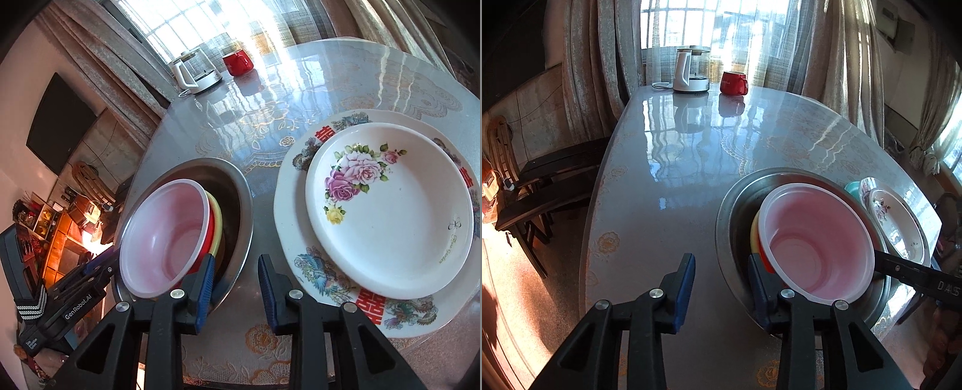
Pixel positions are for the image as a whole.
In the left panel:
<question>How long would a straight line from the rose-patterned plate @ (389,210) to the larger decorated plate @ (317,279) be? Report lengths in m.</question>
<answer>Somewhere around 0.084 m.</answer>
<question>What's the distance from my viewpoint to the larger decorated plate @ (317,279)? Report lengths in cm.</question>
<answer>Close to 9.4 cm.</answer>
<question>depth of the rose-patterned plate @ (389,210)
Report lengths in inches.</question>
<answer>4.2 in from the camera.</answer>
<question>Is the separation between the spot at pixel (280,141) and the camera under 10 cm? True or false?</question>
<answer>false</answer>
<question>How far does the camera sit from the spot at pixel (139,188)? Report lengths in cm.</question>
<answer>The camera is 36.1 cm from the spot at pixel (139,188).</answer>
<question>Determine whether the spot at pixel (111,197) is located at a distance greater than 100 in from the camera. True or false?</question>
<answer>false</answer>
